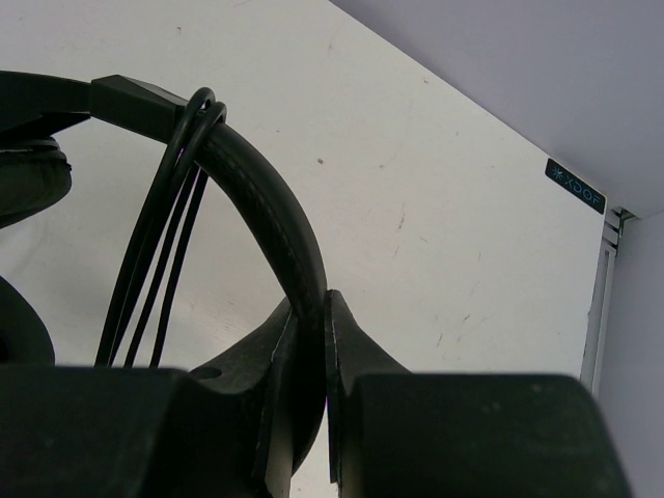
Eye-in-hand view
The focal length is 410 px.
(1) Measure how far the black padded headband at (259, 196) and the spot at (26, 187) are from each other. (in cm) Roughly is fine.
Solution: 7 cm
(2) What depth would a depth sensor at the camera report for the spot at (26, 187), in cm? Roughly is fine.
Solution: 12 cm or so.
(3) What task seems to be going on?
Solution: Picking up or handling headphones
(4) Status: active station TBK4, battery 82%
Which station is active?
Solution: The active station is TBK4.
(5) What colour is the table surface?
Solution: Off-white
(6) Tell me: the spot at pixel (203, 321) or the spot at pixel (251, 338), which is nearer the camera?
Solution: The spot at pixel (251, 338), by the look of it.
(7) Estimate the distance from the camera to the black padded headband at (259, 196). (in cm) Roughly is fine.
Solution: Roughly 11 cm.
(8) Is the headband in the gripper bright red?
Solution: No, the headband is black.
